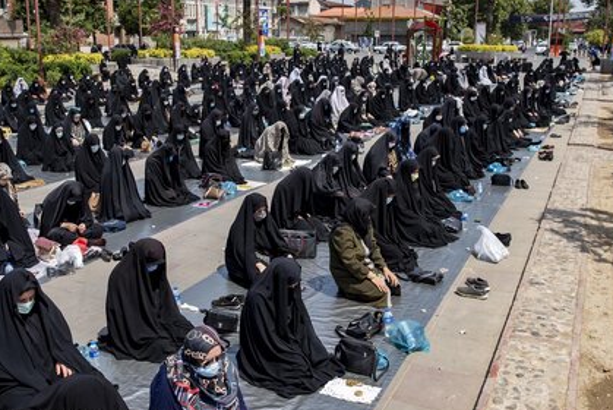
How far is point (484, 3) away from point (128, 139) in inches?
1803

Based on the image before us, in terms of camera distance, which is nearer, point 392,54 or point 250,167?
point 250,167

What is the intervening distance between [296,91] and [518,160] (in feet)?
28.9

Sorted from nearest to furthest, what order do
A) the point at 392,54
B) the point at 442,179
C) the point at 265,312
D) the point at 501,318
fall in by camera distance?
the point at 265,312, the point at 501,318, the point at 442,179, the point at 392,54

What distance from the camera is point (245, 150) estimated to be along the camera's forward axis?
1662 centimetres

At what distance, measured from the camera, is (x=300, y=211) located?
418 inches

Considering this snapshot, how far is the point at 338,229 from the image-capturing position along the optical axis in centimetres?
803

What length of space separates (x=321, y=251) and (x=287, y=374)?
400 cm

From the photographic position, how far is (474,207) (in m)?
12.6

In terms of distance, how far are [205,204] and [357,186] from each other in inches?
106

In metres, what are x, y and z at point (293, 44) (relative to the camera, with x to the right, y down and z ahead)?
(-1.12, -13.49, 58.73)

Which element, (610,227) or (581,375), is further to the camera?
(610,227)

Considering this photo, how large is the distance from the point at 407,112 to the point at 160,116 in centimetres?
807

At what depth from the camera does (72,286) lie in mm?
8537

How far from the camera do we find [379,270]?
853 centimetres

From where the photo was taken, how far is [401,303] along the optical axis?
27.1 ft

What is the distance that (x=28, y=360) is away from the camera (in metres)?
5.56

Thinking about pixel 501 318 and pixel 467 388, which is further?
pixel 501 318

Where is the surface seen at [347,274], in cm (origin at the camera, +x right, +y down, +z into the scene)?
(47, 80, 812)

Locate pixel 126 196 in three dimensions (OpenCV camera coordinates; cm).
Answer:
(-293, -13, 1131)

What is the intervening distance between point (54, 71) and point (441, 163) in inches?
844

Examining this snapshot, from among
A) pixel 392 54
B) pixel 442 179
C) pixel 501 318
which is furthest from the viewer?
pixel 392 54

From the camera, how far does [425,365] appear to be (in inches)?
268
